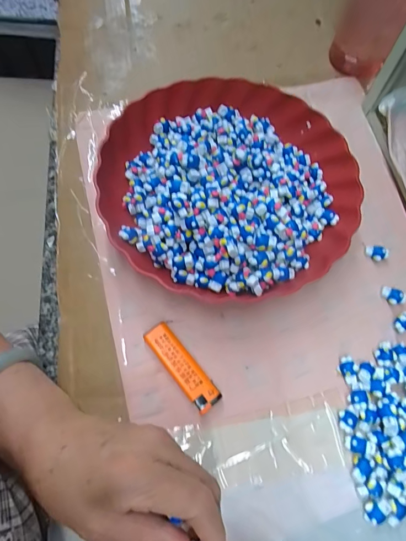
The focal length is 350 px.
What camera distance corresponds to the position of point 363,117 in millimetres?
432

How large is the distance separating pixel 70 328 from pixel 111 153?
17.0 centimetres

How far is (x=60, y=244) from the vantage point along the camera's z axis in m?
0.348

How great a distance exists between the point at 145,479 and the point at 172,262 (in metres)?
0.167

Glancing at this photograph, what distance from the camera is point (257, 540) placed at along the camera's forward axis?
25.4cm

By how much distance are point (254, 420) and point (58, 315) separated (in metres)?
0.196

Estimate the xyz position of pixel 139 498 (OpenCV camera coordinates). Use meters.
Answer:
(-0.033, 0.120, 0.185)

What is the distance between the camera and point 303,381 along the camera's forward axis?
11.97 inches

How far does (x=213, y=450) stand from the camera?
0.901ft

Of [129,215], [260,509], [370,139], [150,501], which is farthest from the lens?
[370,139]

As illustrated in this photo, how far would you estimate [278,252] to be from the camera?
12.48 inches

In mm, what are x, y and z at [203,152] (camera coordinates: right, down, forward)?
(1, -113, 336)

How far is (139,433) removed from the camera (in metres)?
0.210

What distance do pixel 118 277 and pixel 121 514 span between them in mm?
189

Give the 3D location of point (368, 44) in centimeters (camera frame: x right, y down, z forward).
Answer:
(21.0, -28.7, 44.6)

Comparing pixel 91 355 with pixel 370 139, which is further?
pixel 370 139

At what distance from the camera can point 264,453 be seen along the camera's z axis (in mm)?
277

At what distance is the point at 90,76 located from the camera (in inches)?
17.21

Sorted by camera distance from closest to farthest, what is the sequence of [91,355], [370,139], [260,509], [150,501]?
1. [150,501]
2. [260,509]
3. [91,355]
4. [370,139]

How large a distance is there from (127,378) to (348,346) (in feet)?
0.649

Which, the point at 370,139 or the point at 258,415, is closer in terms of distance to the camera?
the point at 258,415

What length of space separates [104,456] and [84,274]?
6.89 inches

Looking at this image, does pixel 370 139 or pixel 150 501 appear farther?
pixel 370 139
